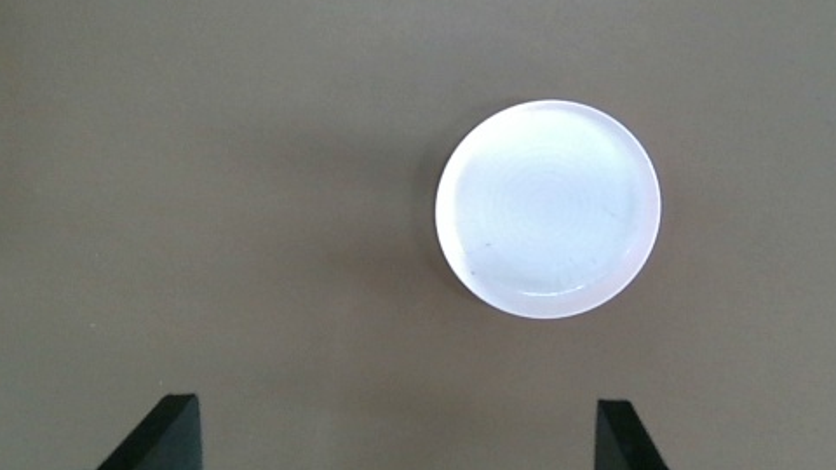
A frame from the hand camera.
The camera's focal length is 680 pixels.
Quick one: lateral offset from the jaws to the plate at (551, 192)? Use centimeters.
right by 10.1 centimeters

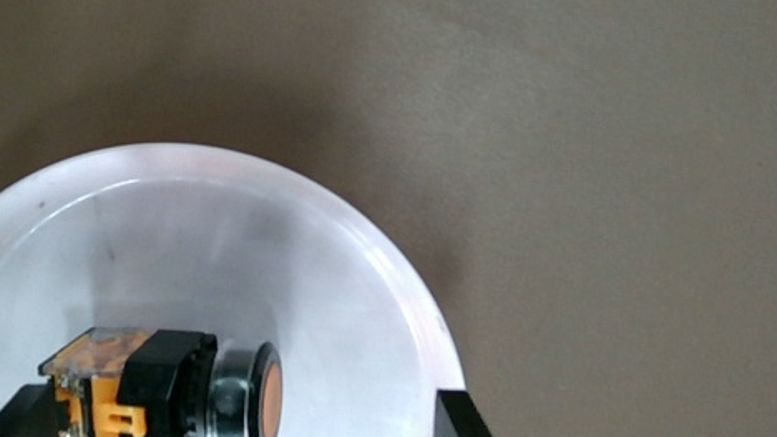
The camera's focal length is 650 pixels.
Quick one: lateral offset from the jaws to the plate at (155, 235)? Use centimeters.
left by 3.5 centimeters

